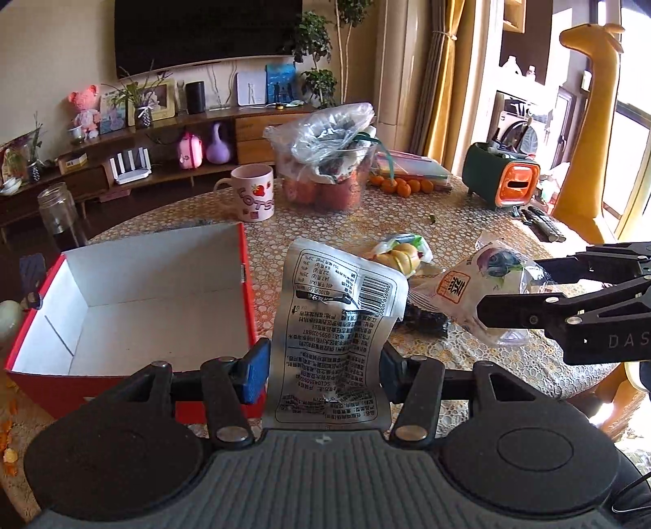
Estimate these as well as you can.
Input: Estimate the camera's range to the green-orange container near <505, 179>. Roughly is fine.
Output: roughly 0.62 m
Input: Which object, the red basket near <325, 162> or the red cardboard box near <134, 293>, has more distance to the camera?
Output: the red basket
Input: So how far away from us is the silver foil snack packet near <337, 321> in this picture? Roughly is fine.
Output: roughly 0.14 m
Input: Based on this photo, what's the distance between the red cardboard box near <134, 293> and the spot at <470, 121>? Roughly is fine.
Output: roughly 1.96 m
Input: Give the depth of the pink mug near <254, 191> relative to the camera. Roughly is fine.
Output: roughly 0.54 m
